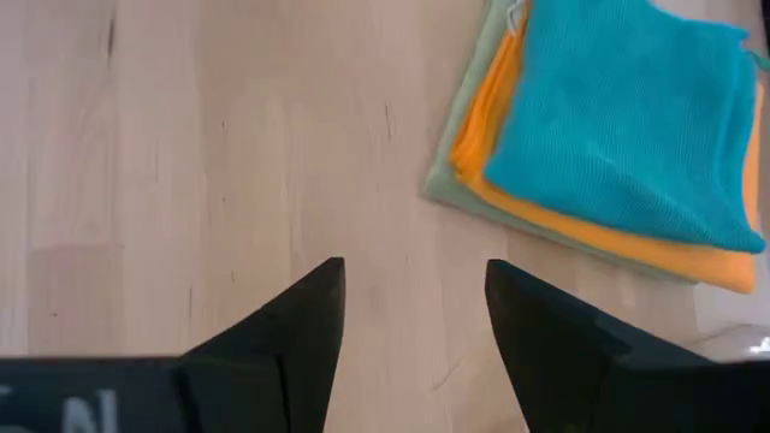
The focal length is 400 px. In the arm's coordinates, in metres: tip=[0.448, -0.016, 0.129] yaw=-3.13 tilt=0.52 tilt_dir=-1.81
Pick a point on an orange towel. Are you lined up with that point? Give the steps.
Orange towel: pixel (710, 265)
Going straight down, the gripper lands at: (371, 279)
Gap right in the picture ≈ 0.198 m
Gap up in the picture ≈ 0.009 m
Picture right, in the arm's axes = (cos(yaw), sin(yaw)) = (cos(-3.13), sin(-3.13)) = (-1.000, -0.012)
Picture up, in the arm's axes = (-sin(yaw), cos(yaw)) = (0.012, -1.000)
Move = gap right × picture right + gap up × picture up = 0.198 × (-1.000, -0.012) + 0.009 × (0.012, -1.000) = (-0.198, -0.011) m
Target = tip + move = (0.448, -0.016) + (-0.198, -0.011) = (0.250, -0.027) m
Length of the move = √((-0.198)² + (-0.011)²) = 0.198 m
Lined up (within 0.02 m)? 0.198 ≥ 0.02, so no
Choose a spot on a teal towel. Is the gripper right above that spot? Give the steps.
Teal towel: pixel (621, 152)
Going straight down, the gripper lands at: (371, 279)
Gap right in the picture ≈ 0.133 m
Gap up in the picture ≈ 0.070 m
Picture right, in the arm's axes = (cos(yaw), sin(yaw)) = (cos(-3.13), sin(-3.13)) = (-1.000, -0.012)
Picture up, in the arm's axes = (-sin(yaw), cos(yaw)) = (0.012, -1.000)
Move = gap right × picture right + gap up × picture up = 0.133 × (-1.000, -0.012) + 0.070 × (0.012, -1.000) = (-0.132, -0.072) m
Target = tip + move = (0.448, -0.016) + (-0.132, -0.072) = (0.316, -0.088) m
Length of the move = √((-0.132)² + (-0.072)²) = 0.150 m
Lined up (within 0.02 m)? 0.150 ≥ 0.02, so no
